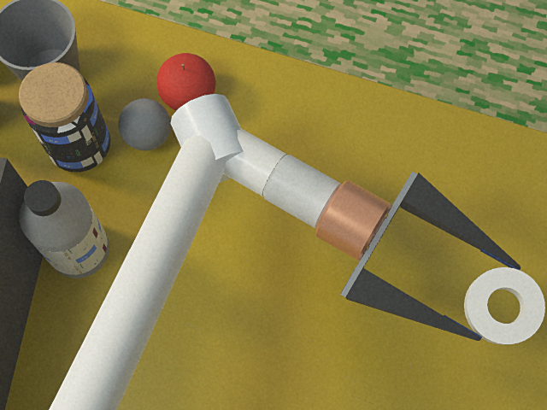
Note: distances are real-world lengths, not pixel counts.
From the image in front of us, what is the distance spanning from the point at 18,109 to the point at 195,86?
0.212 metres

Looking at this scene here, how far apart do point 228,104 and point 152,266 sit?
197mm

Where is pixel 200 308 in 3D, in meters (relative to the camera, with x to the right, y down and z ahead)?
(-0.076, 0.108, 0.893)

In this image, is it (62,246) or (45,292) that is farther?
(45,292)

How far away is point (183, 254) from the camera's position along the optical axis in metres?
0.722

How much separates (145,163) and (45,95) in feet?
0.504

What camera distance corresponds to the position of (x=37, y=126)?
84.1cm

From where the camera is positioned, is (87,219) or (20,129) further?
(20,129)

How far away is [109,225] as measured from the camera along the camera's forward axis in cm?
92.3

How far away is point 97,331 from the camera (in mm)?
653

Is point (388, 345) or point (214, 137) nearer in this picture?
point (214, 137)

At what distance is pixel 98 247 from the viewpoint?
0.868 meters

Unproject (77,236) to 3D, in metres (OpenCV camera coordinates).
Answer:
(-0.184, 0.029, 0.800)

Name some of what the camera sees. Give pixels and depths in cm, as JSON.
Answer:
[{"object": "cup", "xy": [37, 35], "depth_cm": 96.6}]

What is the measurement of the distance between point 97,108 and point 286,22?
119.2 cm

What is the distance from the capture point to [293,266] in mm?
909

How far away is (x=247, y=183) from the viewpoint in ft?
2.606

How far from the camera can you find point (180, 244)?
71.9 cm
